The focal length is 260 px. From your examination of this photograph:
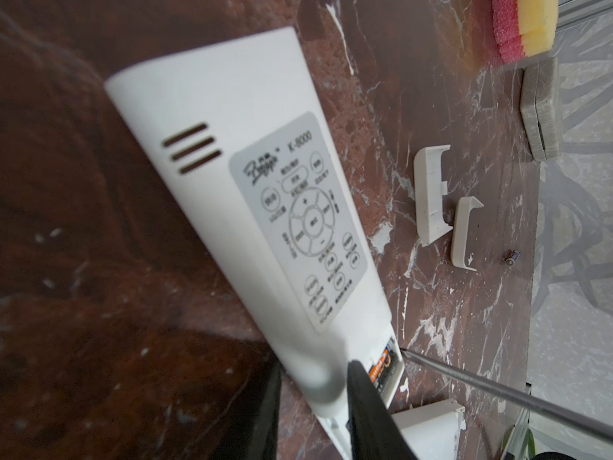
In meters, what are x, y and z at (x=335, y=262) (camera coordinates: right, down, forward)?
(0.010, 0.010, 0.090)

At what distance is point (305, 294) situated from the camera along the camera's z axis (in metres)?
0.08

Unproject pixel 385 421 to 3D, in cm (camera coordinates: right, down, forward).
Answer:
(2.0, 4.5, 6.5)

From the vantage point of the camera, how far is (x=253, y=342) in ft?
0.30

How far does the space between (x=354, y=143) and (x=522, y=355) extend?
0.58 metres

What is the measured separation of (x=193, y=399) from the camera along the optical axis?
78mm

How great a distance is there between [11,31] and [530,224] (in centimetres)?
61.6

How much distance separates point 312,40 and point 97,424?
131 millimetres

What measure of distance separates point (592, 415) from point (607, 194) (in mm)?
407

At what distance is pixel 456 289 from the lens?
22.4 centimetres

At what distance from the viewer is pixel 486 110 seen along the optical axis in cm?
25.2

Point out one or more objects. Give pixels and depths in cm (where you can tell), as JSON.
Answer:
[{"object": "small dark battery", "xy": [512, 257], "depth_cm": 34.2}, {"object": "orange label", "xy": [378, 367], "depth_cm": 11.8}, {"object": "white remote control", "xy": [265, 222], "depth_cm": 7.0}, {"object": "screwdriver shaft", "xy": [504, 392]}]

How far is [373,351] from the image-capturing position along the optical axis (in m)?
0.11

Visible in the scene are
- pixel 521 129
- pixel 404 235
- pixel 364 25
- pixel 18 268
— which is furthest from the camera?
pixel 521 129

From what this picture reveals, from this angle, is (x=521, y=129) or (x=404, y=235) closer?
(x=404, y=235)

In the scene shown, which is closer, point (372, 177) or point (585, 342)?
point (372, 177)

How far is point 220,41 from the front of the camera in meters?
0.08

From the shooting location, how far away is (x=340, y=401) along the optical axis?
0.328 feet
